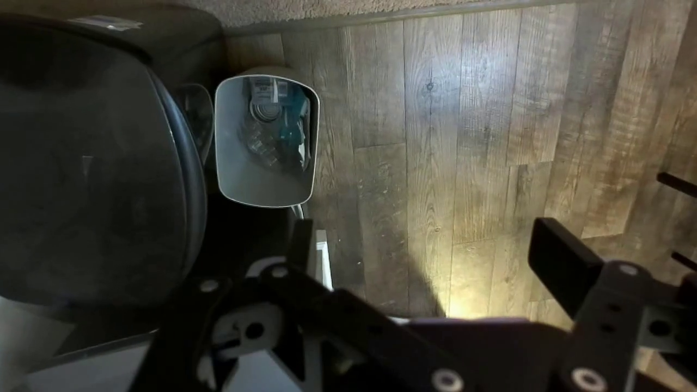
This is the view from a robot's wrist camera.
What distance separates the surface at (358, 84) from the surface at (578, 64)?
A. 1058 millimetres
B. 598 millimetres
B
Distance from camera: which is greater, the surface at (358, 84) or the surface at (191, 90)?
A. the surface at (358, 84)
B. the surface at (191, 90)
A
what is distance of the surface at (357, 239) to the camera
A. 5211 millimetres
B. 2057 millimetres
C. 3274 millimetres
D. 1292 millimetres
D
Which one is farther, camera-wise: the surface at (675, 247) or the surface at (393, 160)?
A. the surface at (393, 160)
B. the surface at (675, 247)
B
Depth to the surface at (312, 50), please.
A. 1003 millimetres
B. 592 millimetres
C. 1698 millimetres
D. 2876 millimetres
A
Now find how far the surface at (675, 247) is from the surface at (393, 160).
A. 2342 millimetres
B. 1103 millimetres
B
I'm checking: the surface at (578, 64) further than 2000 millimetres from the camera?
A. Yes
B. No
B
